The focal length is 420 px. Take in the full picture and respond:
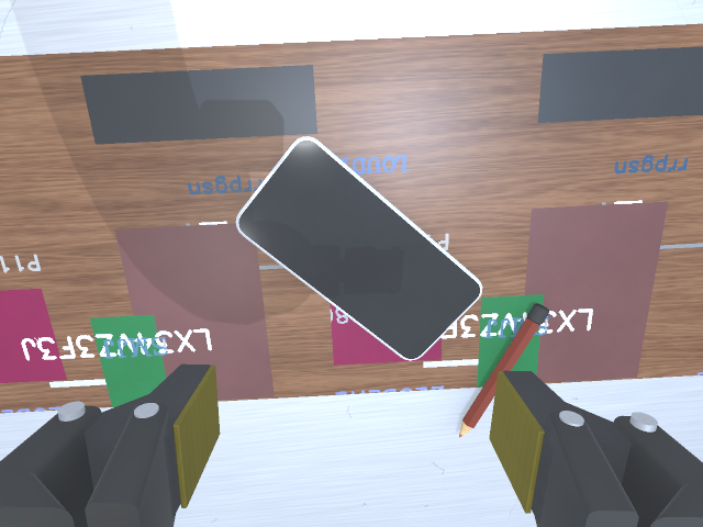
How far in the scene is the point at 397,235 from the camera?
25.2 centimetres

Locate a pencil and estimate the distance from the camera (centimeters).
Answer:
(504, 363), 27.9 centimeters

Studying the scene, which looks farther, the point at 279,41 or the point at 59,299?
the point at 59,299

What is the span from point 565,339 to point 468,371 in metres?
0.07

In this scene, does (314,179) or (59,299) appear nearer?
(314,179)

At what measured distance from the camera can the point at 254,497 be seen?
319mm

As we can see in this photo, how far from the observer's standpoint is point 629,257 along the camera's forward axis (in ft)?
0.88

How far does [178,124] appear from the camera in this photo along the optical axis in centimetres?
23.8

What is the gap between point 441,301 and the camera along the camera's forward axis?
26.5cm

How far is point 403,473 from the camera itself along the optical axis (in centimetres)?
31.5

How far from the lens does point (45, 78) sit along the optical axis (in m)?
0.23

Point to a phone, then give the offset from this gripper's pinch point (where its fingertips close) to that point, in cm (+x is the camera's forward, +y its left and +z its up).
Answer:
(357, 249), offset (14.2, -0.2, 4.6)

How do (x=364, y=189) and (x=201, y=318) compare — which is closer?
(x=364, y=189)

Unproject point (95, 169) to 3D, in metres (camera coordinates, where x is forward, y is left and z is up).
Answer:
(0.244, 0.150, 0.055)

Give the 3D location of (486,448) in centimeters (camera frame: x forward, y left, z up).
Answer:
(31.0, -10.0, -13.7)

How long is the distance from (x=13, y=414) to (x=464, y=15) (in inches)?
15.22

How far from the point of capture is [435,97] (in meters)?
0.24

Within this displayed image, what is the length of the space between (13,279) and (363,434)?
9.91 inches

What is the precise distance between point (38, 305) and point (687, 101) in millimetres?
413
